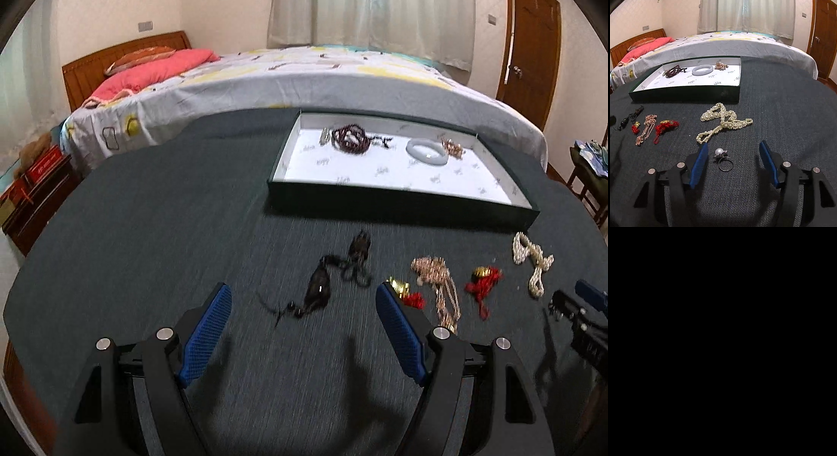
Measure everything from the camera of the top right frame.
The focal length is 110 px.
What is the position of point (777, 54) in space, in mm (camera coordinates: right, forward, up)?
(258, 425, 299)

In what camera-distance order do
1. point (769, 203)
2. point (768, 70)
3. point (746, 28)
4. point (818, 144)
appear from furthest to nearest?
1. point (746, 28)
2. point (768, 70)
3. point (818, 144)
4. point (769, 203)

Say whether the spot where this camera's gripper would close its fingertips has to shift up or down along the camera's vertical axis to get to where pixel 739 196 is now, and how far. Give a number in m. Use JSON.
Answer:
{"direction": "down", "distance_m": 0.051}

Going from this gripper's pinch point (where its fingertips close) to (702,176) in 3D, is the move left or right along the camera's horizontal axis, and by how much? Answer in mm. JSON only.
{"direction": "left", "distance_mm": 40}

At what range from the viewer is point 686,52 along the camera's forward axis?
1.688 feet

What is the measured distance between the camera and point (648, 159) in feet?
0.416

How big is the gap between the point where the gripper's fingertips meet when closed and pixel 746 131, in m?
0.037

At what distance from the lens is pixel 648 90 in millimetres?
207

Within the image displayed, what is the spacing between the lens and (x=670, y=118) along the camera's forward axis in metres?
0.184

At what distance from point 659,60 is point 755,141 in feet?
2.488

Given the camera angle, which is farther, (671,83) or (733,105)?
(671,83)

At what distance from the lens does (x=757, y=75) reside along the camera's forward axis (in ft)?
0.943

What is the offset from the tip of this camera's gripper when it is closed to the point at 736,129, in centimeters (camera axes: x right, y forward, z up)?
(0.6, 3.1, 1.6)

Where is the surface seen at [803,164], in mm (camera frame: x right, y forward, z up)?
(108, 104, -70)

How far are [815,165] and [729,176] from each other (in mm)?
126

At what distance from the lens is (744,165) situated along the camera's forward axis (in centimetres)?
11.9

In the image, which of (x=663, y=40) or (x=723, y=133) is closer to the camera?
(x=723, y=133)

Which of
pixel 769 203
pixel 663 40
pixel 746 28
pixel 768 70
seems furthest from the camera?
pixel 746 28

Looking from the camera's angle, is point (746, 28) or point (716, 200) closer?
point (716, 200)

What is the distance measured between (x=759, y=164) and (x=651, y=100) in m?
0.277

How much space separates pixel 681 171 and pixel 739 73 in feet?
0.945

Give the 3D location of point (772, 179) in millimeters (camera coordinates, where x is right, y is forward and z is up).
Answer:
(33, 59, -47)

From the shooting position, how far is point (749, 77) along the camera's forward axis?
278 mm

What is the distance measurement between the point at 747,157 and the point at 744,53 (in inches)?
19.43

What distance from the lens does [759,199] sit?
3.35 inches

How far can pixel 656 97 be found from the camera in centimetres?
22.1

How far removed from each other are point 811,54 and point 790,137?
2.245 metres
